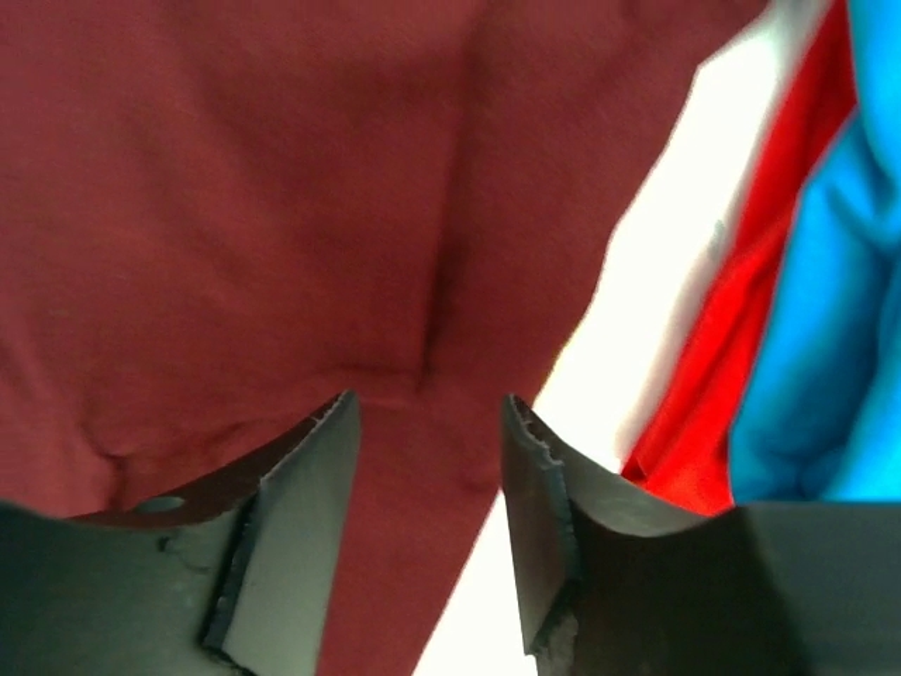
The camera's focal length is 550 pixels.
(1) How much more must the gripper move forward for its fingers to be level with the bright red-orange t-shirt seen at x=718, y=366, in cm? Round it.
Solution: 2 cm along the approach axis.
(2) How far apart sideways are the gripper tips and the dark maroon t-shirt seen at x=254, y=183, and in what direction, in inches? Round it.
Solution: 2 in left, approximately.
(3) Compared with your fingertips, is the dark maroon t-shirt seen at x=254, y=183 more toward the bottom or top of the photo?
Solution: The dark maroon t-shirt seen at x=254, y=183 is closer to the top edge than the fingertips.
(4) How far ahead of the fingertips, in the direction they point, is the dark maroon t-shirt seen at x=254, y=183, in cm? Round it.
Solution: Roughly 7 cm.
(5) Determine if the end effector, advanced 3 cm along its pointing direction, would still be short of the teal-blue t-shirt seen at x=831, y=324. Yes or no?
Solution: no
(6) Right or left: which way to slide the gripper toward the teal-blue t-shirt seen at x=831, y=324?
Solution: Right, no doubt.
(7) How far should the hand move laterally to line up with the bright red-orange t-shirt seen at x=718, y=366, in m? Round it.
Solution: Roughly 0.09 m right.
